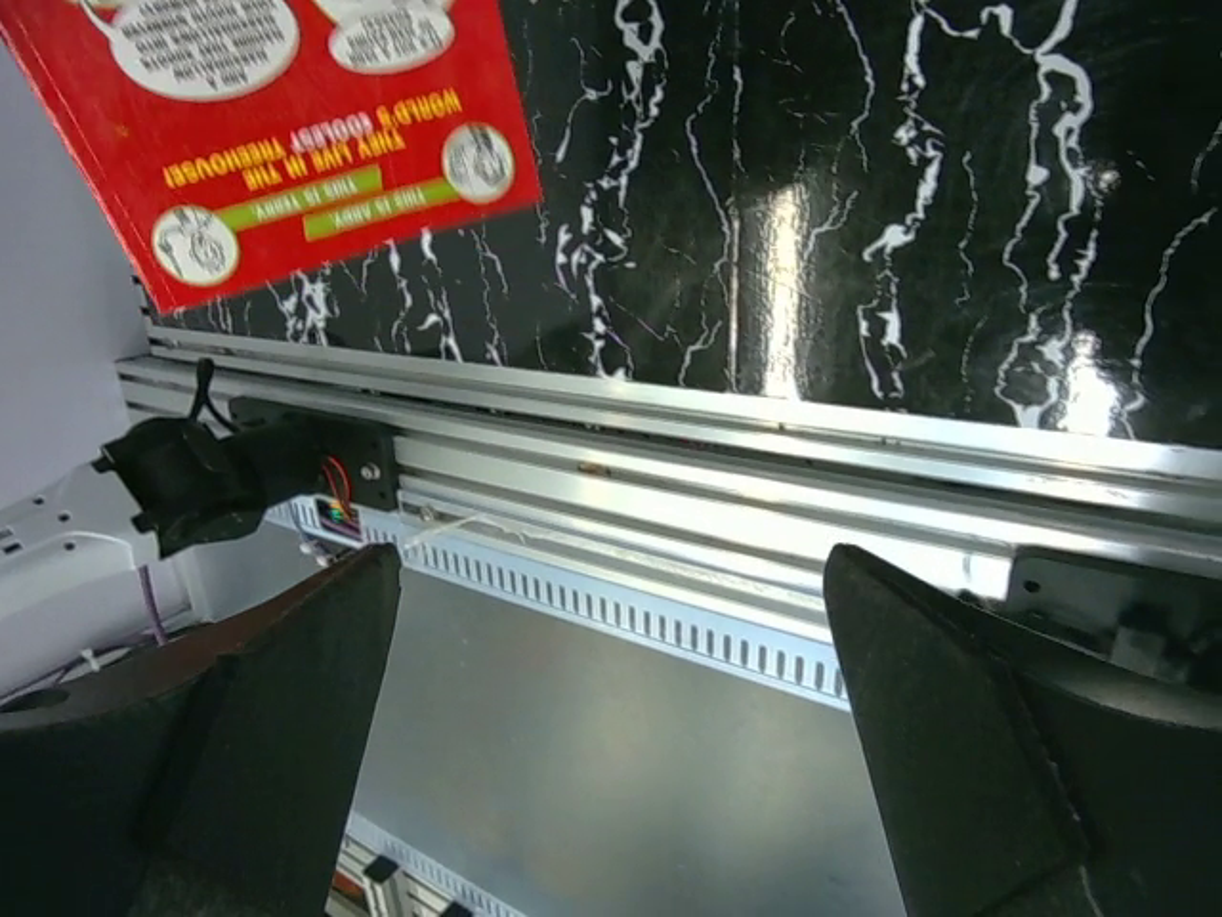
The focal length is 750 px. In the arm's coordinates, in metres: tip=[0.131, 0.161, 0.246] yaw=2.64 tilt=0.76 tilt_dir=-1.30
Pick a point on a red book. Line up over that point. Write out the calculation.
Red book: pixel (256, 142)
Going straight down, the gripper lands at: (910, 354)
Error right in the image ≈ -0.146 m
Error up in the image ≈ 0.085 m
Image right, in the arm's axes = (cos(yaw), sin(yaw)) = (cos(2.64), sin(2.64)) = (-0.877, 0.481)
Image up, in the arm's axes = (-sin(yaw), cos(yaw)) = (-0.481, -0.877)
Move = error right × image right + error up × image up = -0.146 × (-0.877, 0.481) + 0.085 × (-0.481, -0.877) = (0.087, -0.145) m
New position = tip + move = (0.131, 0.161) + (0.087, -0.145) = (0.218, 0.016) m
Distance to move = √(0.087² + (-0.145)²) = 0.169 m
Already lined up (within 0.02 m)? 0.169 ≥ 0.02, so no
